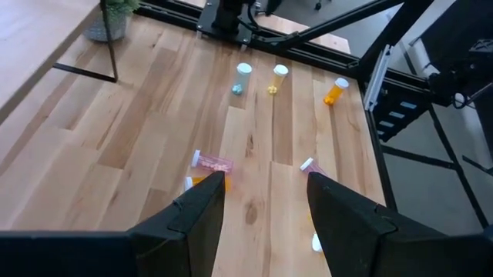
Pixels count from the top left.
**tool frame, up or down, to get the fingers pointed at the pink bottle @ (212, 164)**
down

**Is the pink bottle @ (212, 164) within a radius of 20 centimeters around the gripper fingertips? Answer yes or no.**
no

